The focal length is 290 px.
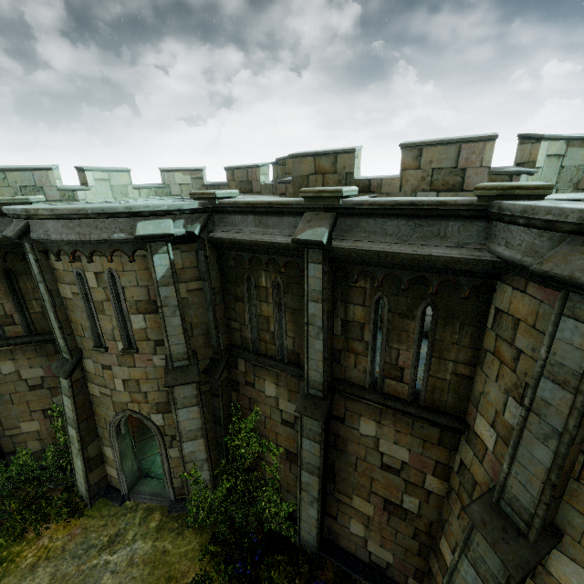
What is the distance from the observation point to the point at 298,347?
805cm

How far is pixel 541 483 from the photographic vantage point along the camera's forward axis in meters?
4.08

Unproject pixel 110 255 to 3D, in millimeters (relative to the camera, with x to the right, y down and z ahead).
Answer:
(-4839, -963, 7801)

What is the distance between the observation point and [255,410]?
378 inches

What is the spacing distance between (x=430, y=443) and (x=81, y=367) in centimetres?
1061

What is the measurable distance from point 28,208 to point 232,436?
8983 millimetres

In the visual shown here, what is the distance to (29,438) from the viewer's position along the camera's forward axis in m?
11.4

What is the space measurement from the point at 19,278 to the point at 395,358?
1224 centimetres

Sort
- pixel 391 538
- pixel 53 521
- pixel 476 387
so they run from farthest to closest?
pixel 53 521, pixel 391 538, pixel 476 387

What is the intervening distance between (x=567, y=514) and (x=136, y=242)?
9800 mm

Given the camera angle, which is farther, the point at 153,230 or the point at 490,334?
the point at 153,230

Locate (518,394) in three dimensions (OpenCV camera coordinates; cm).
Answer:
(363, 164, 467)

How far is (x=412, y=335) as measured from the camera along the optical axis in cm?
626

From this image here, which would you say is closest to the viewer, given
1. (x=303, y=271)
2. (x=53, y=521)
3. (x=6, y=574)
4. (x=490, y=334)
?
(x=490, y=334)

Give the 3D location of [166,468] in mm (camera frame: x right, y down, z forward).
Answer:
(-4330, 6094, 10078)

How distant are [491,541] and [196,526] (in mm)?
9084

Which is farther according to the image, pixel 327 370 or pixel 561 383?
pixel 327 370

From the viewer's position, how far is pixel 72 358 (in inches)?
369

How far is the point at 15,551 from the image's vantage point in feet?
30.5

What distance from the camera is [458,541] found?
20.6 feet

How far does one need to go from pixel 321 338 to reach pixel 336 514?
5855mm

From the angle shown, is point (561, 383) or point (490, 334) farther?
point (490, 334)

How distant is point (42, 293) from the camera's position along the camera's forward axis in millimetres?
8828
